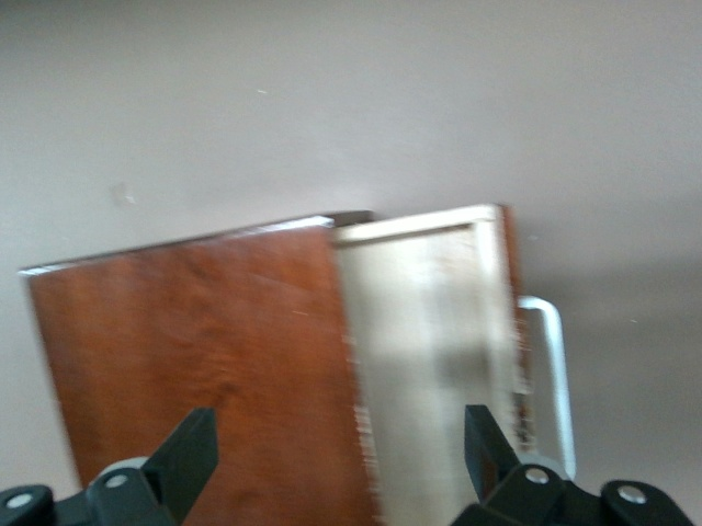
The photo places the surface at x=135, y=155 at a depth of fifty-four centimetres.
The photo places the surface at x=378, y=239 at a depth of thirty-seven centimetres.
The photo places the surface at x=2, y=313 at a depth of sixty-two centimetres.
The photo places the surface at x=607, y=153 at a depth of forty-four centimetres.
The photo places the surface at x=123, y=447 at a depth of thirty-five centimetres.
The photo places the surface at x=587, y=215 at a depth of forty-five centimetres.
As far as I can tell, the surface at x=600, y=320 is forty-seven centimetres from the camera.
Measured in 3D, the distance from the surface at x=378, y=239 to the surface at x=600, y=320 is twenty-eight centimetres.
